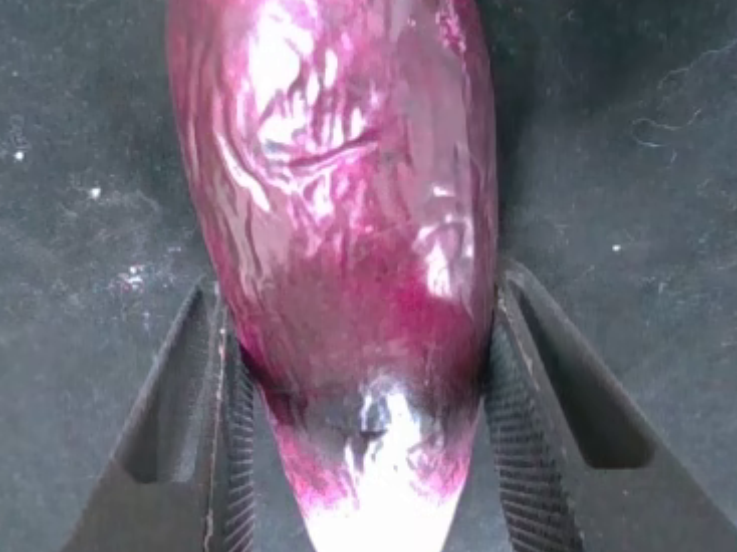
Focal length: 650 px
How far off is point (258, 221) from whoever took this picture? about 8.2cm
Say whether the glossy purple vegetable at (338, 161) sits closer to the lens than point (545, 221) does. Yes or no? yes
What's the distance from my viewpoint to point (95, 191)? about 11.2cm
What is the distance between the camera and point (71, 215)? about 11.3cm
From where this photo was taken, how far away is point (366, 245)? about 8.4cm
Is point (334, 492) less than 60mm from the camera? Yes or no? no
